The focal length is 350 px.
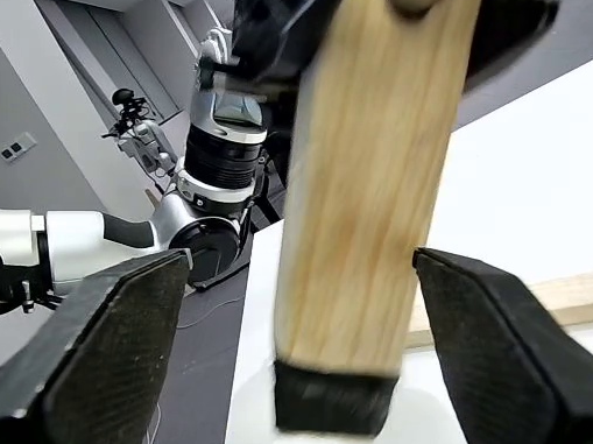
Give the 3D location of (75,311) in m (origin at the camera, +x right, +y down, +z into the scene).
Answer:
(-0.038, 0.016, 0.062)

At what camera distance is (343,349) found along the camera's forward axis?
0.367 ft

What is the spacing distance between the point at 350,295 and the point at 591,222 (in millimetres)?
358

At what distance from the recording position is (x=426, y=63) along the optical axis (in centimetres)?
9.6

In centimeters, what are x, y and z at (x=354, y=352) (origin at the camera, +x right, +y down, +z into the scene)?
(1.9, 4.2, 11.3)

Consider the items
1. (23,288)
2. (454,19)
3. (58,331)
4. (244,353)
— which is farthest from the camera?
(244,353)

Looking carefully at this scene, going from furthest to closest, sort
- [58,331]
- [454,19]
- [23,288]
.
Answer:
[23,288] → [454,19] → [58,331]

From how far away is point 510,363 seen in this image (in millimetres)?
56

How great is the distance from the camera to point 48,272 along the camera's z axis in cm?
26.5

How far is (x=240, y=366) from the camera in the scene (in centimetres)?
43.6

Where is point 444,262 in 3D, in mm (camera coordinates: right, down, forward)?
(35, 10, 82)

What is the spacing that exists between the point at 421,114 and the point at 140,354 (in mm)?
92

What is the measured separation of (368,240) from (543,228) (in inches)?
13.82

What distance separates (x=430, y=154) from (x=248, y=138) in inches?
8.20

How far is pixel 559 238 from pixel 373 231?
1.106 ft

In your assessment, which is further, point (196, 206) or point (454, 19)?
point (196, 206)

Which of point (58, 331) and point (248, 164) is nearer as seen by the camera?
point (58, 331)

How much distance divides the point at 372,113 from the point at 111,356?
8.3 cm

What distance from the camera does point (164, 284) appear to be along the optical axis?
0.275 ft

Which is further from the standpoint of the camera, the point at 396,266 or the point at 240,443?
the point at 240,443

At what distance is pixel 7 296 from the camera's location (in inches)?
10.16

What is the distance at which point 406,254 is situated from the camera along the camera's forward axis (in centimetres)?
10.7

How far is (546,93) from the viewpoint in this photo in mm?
592
